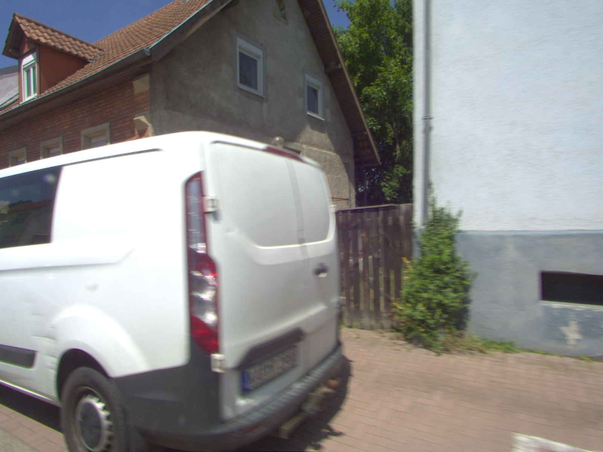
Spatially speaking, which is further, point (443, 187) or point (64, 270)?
point (443, 187)

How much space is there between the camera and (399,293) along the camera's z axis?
4.88 metres

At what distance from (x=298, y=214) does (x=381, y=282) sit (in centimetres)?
295

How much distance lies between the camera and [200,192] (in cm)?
190

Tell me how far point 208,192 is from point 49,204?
1.16 m

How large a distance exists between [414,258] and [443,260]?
45cm

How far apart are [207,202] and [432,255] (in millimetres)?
3220

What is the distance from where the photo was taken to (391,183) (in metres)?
16.1

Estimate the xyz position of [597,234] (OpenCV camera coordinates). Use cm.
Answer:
(288, 8, 381)

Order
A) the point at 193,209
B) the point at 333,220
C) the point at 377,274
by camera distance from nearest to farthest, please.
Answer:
the point at 193,209 → the point at 333,220 → the point at 377,274

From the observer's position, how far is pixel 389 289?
194 inches

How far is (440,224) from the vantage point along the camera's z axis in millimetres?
4553

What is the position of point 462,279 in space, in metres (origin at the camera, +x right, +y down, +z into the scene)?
(1.80, 0.57, 4.25)

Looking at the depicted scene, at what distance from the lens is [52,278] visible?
222 centimetres

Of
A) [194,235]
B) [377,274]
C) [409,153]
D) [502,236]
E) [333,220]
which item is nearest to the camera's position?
[194,235]

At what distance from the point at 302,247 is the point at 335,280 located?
0.54 meters

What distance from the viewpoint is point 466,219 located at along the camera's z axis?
445 centimetres

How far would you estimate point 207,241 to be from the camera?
5.99 feet

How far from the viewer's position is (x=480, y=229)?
14.3 feet

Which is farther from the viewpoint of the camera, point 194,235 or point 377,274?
point 377,274

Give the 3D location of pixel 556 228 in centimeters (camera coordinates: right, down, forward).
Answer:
(262, 2, 400)

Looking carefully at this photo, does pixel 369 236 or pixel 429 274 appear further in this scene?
pixel 369 236

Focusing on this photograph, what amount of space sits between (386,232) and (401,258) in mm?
386
